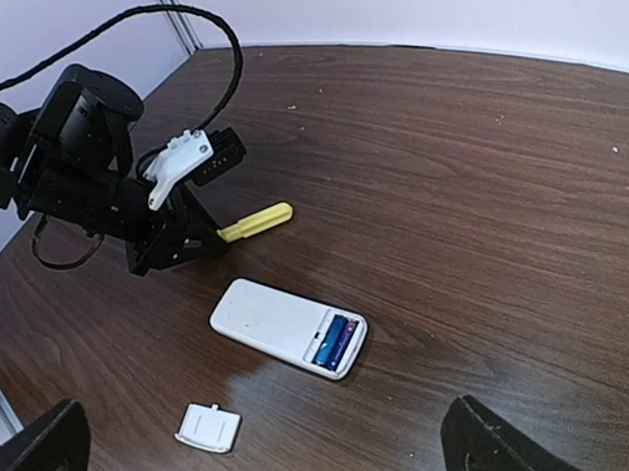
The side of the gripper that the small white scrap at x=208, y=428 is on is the left.
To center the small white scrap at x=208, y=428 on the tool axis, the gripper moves 44 millimeters to the left and 205 millimeters down.
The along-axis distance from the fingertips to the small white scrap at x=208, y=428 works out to 149 millimeters.
